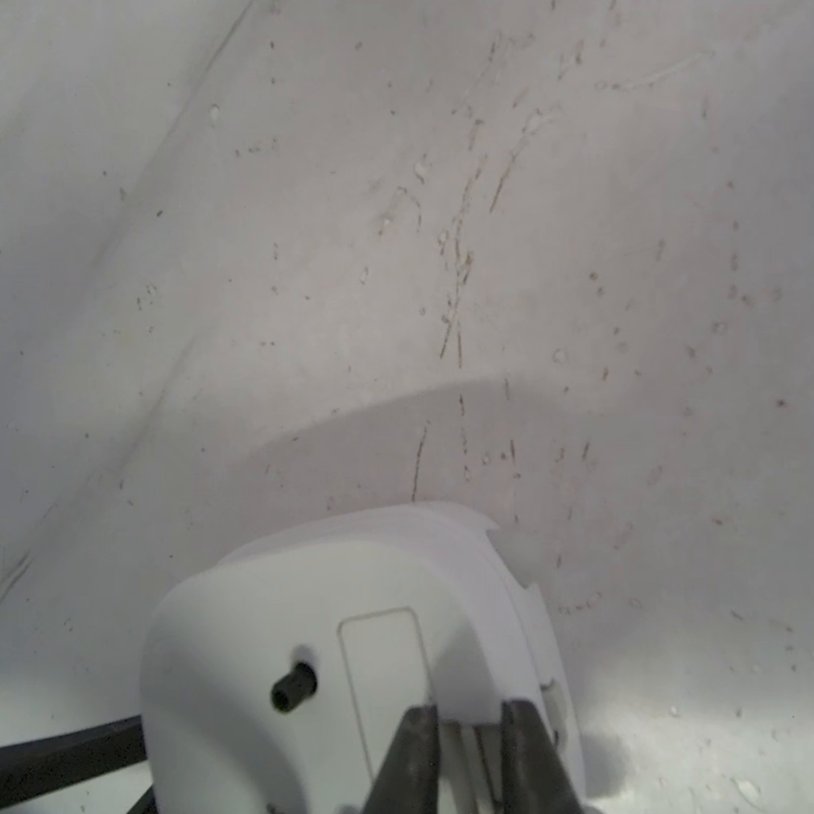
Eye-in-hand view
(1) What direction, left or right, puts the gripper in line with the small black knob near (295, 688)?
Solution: Left, judging by the image.
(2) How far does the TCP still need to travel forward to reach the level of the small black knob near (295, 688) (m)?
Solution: Estimated 0.009 m.
